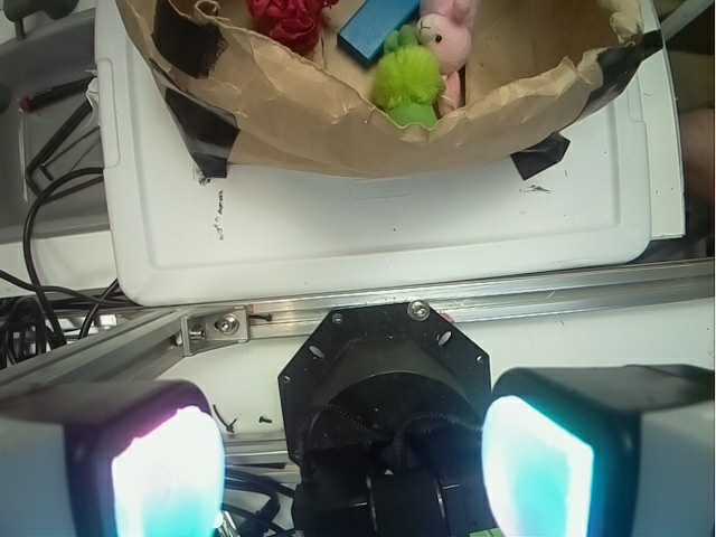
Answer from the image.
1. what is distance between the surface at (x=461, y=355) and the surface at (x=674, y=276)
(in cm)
19.2
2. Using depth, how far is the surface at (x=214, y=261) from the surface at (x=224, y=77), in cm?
17.0
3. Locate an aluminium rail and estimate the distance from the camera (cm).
(x=448, y=305), 29.1 cm
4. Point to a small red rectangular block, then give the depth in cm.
Not in frame
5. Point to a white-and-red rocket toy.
White-and-red rocket toy not found
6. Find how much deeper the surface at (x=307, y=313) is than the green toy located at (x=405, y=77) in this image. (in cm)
5.7
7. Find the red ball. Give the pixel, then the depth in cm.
(x=284, y=17), 24.7 cm
